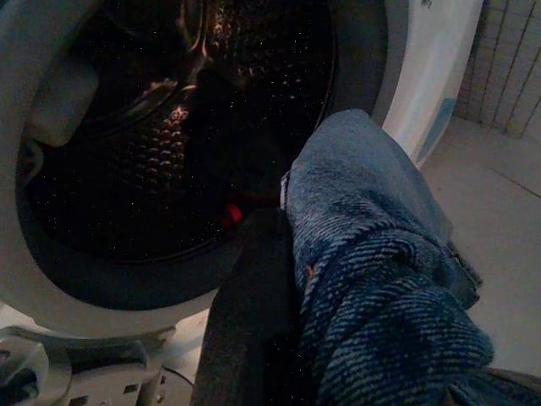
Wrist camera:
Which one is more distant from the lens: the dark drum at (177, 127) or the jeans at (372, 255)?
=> dark drum
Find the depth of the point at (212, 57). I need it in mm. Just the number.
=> 656
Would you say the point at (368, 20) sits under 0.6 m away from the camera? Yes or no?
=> Yes
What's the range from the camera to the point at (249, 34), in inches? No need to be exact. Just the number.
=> 23
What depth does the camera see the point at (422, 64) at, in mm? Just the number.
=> 309
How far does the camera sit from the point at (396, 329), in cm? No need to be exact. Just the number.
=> 5
